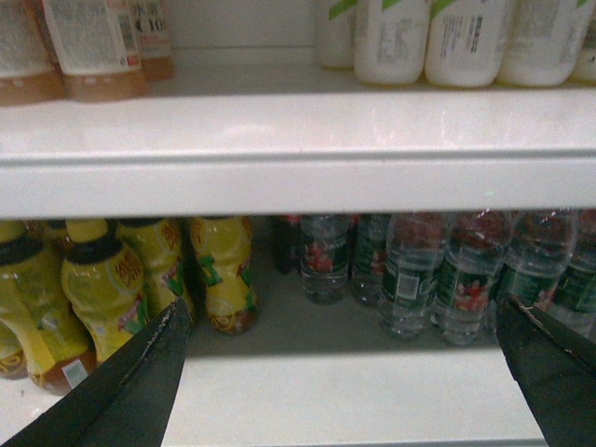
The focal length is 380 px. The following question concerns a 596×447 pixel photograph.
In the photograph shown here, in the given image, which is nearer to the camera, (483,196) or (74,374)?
(483,196)

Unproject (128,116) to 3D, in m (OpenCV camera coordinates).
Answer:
(-0.132, -0.086, 0.272)

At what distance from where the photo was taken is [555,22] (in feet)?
1.004

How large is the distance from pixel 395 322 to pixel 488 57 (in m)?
0.300

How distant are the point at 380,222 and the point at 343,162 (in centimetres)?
25.5

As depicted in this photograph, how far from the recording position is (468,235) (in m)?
0.387

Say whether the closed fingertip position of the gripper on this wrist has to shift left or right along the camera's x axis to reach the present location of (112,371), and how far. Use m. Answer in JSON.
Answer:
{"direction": "left", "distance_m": 0.047}

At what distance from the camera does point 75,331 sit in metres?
0.384

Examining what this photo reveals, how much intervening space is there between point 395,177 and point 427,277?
0.238 m

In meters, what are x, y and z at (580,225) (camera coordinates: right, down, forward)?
(0.284, -0.008, 0.386)

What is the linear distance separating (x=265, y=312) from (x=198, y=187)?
0.334 metres

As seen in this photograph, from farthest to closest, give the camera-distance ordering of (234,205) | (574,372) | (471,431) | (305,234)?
(305,234) → (471,431) → (234,205) → (574,372)

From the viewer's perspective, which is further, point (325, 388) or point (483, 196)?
point (325, 388)

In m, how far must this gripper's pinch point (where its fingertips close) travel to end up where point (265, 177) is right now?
0.122

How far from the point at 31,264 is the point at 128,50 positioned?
0.206m

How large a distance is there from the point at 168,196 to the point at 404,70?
0.246 m

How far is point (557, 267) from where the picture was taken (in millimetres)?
386

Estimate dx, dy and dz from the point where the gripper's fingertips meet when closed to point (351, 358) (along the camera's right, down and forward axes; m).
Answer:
(0.044, 0.128, 0.348)

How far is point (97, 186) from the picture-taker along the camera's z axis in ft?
0.674

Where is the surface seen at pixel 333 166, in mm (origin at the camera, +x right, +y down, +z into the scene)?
(14, -37, 204)

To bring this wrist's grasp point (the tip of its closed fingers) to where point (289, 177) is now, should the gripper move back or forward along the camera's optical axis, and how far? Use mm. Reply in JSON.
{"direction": "forward", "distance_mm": 105}

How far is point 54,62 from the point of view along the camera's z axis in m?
0.314

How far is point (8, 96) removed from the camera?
29.9cm

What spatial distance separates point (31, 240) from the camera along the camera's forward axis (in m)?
0.337

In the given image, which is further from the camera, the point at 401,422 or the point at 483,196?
the point at 401,422

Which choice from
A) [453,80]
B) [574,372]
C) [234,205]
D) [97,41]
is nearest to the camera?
[574,372]

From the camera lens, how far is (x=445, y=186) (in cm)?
20.8
